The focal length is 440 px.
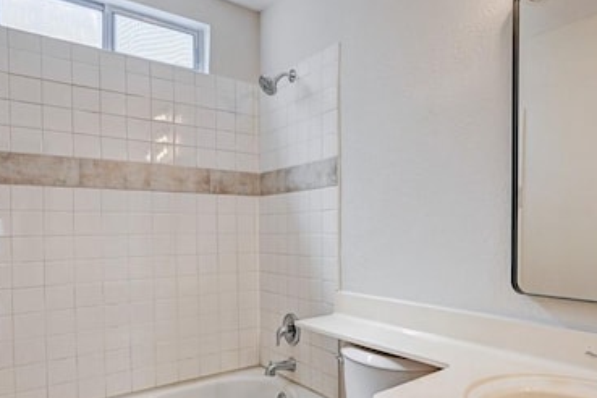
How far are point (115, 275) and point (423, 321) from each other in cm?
157

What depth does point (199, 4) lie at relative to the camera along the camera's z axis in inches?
106

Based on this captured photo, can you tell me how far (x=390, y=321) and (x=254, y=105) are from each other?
1.63 m

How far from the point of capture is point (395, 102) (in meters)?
1.81

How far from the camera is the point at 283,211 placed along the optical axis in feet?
8.30

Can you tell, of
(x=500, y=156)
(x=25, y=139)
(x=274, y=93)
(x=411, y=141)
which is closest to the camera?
(x=500, y=156)

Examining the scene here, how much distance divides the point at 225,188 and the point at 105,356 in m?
1.08

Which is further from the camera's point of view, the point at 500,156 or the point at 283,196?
the point at 283,196

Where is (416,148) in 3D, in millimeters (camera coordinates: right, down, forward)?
(472, -195, 1704)

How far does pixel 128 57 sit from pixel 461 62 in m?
1.70

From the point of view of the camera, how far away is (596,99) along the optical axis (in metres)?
1.16

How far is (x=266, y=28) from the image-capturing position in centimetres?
281

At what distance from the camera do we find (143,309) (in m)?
2.38

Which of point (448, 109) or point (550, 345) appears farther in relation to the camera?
point (448, 109)

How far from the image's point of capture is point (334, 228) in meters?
2.12

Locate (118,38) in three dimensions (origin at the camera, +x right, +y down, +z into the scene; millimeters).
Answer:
(-926, -838, 2564)

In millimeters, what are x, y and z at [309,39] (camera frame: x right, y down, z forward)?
(79, -820, 2392)

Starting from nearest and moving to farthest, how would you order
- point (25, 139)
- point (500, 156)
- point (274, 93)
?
point (500, 156), point (25, 139), point (274, 93)

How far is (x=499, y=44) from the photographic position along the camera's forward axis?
1.43 m

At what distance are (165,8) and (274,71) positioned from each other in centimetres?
64

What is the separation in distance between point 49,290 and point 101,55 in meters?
1.16

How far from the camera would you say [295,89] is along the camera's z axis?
8.11 feet

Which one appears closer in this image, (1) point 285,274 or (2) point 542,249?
(2) point 542,249
